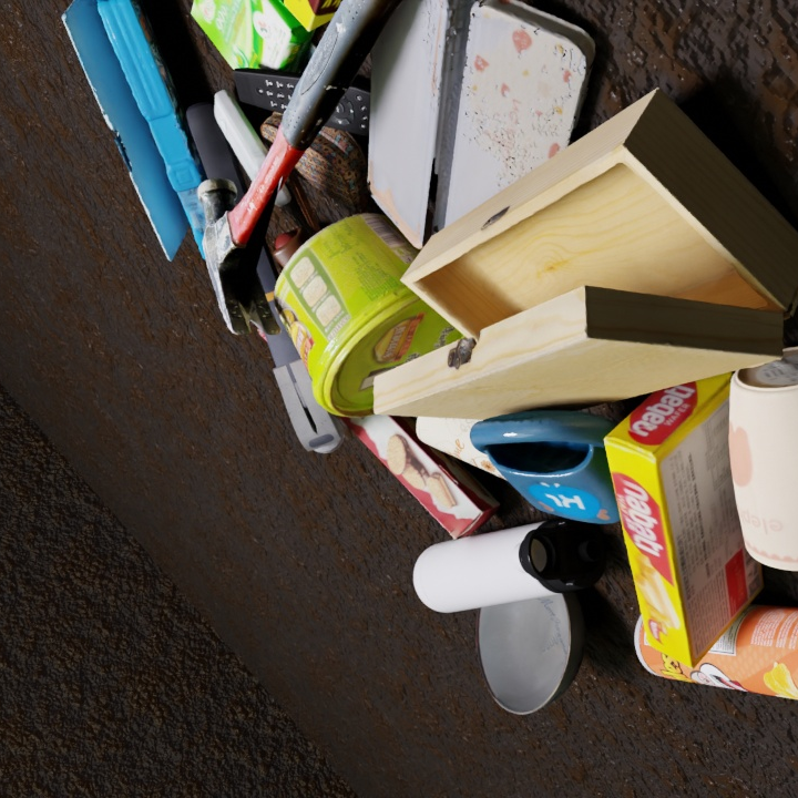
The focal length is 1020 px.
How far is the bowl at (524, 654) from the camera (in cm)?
97.4
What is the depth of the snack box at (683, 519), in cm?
67.1
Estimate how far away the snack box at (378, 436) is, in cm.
95.8
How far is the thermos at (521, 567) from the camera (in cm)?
91.5
